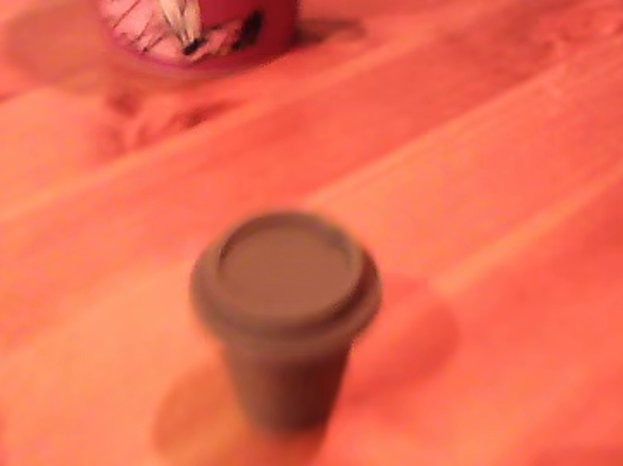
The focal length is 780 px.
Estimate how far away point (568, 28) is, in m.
0.283
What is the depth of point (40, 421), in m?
0.167
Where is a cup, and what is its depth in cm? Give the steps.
Position in the image: (285, 289)
Opposite edges: (222, 351), (379, 277)
Span in the image = √((379 - 222)² + (351 - 277)²) = 174 px
True span ≈ 3.0 cm
Depth = focal length · true span / span in the image = 780 · 3.0 / 174 = 13.4 cm
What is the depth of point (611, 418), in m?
0.170
